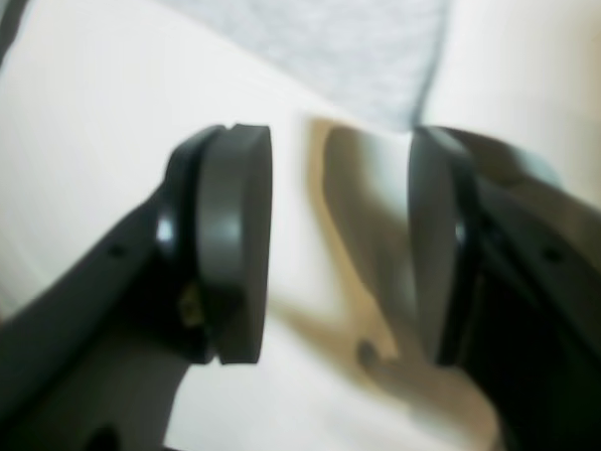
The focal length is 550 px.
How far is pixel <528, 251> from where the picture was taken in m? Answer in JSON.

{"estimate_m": 0.076}

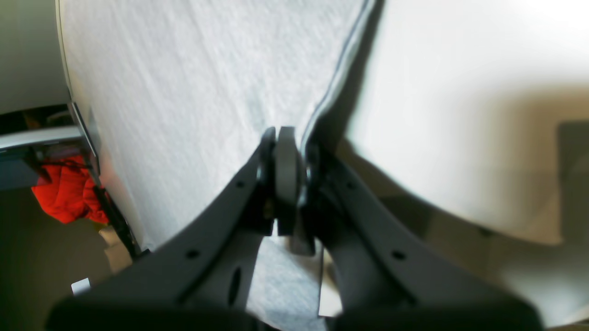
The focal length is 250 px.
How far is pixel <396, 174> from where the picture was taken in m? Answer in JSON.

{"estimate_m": 0.106}

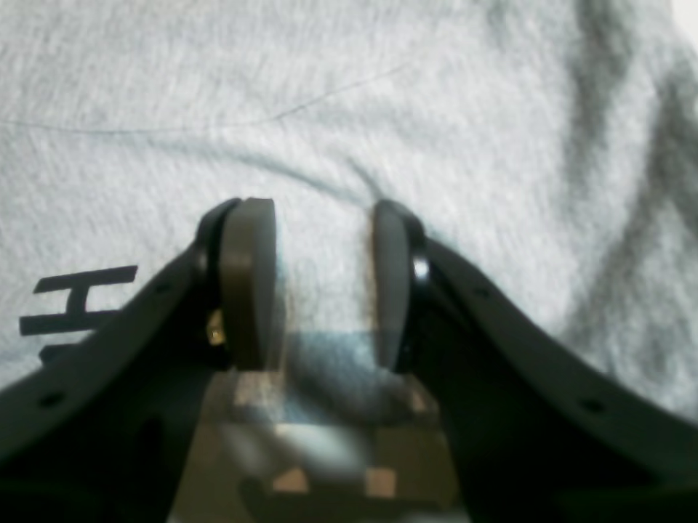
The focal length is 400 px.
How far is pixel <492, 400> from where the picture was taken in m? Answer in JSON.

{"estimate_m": 0.069}

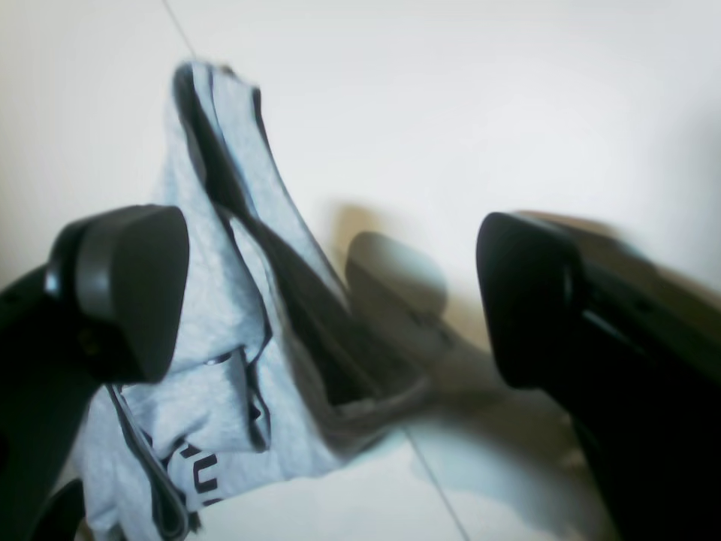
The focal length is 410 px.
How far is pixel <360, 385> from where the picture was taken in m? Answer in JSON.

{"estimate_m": 0.136}

